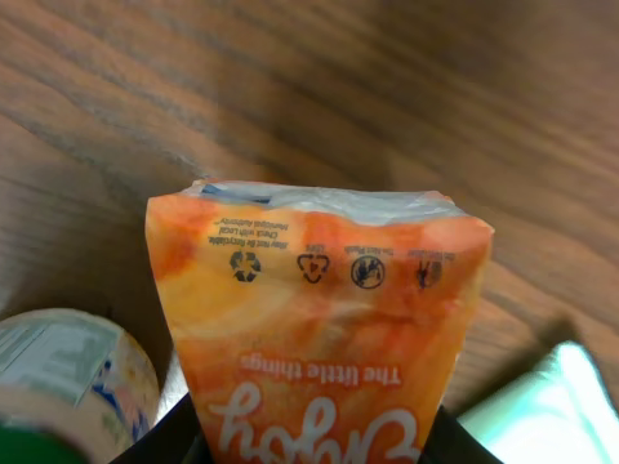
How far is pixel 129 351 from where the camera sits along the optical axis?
0.143 m

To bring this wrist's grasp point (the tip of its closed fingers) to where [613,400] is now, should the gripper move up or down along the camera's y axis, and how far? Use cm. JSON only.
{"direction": "down", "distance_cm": 4.7}

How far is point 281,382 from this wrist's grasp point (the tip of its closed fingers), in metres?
0.036

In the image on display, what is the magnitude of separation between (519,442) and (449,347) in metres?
0.155

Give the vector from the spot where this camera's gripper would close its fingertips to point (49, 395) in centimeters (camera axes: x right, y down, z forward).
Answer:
(-6.2, 0.7, 0.7)

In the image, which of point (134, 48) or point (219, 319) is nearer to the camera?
point (219, 319)

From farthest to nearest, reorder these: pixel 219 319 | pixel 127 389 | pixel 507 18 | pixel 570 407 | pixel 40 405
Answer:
1. pixel 570 407
2. pixel 507 18
3. pixel 127 389
4. pixel 40 405
5. pixel 219 319

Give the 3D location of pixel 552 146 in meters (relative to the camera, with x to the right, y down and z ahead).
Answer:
(0.096, -0.034, 0.166)

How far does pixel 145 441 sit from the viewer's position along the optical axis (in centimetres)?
6.0

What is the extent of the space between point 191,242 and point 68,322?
101 millimetres

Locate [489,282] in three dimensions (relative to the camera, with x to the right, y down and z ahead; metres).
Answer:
(0.075, 0.021, 0.175)

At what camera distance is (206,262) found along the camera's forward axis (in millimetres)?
61

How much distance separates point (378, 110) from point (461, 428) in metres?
0.114

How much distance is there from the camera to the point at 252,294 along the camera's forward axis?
61mm

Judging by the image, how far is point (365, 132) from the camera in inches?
5.97

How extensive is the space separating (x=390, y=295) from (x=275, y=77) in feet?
0.346

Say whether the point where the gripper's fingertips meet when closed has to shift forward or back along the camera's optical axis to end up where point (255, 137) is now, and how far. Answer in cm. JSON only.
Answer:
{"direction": "forward", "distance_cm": 5.0}

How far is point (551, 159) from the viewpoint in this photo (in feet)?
0.547

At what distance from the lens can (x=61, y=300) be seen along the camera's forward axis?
0.145 metres

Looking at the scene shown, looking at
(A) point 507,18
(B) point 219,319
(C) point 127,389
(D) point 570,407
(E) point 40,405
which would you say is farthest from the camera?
(D) point 570,407

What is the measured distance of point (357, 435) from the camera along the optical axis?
0.201 ft

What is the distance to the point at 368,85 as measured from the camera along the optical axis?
148 millimetres

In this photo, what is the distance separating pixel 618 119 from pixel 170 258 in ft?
0.611

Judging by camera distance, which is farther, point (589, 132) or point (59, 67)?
point (589, 132)

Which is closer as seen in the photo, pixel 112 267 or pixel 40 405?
pixel 40 405

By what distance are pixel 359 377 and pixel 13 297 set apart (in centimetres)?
13.7

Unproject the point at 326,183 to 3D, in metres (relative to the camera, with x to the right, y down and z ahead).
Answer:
(0.006, -0.018, 0.153)
